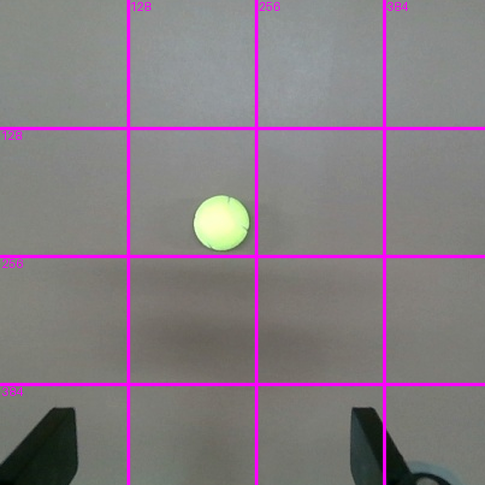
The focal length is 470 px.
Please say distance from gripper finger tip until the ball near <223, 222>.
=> 40.3 centimetres.
